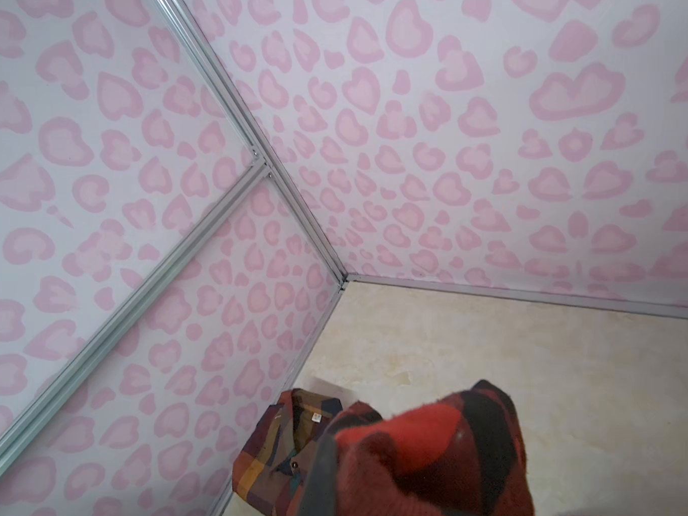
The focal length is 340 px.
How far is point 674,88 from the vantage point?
0.40m

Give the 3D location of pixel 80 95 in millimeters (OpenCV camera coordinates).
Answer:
(-428, -247, 546)

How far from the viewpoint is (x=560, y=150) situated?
1.657ft

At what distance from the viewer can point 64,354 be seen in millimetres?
543

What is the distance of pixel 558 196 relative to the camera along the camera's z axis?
21.89 inches

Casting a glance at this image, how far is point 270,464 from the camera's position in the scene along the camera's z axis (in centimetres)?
65.8

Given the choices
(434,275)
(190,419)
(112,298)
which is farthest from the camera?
(434,275)

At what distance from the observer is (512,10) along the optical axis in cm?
42.4

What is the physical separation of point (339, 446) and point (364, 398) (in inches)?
26.24

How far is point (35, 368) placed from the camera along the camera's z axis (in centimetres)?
51.6

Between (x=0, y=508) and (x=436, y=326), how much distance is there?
791 millimetres

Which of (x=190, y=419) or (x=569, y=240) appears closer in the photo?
(x=569, y=240)

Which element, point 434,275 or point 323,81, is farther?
point 434,275

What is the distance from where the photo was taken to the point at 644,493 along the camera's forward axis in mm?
441

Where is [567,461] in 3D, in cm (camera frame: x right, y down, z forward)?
(32.6, 27.9, 49.6)

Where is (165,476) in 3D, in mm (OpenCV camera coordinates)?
(-364, 417, 676)

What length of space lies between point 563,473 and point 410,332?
1.146 ft

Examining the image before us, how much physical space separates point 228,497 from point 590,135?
901mm

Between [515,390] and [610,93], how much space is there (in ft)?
1.44

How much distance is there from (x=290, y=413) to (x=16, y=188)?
0.58 m

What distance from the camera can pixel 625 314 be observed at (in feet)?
1.95

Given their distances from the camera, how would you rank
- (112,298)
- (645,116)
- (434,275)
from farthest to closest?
(434,275) → (112,298) → (645,116)
